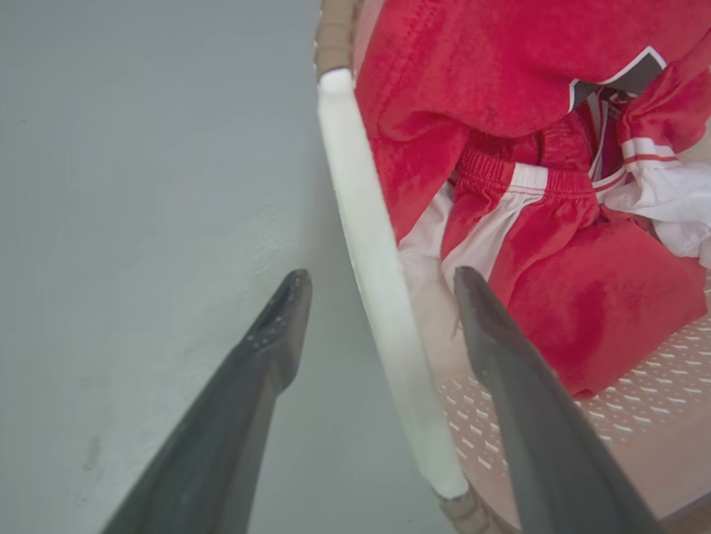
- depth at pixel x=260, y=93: 26.8 cm
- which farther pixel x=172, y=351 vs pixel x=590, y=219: pixel x=172, y=351
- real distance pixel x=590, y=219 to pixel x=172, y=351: 29.3 cm
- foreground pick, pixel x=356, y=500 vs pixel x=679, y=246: pixel x=679, y=246
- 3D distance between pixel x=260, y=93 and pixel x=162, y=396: 22.2 cm
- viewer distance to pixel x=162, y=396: 25.9 cm
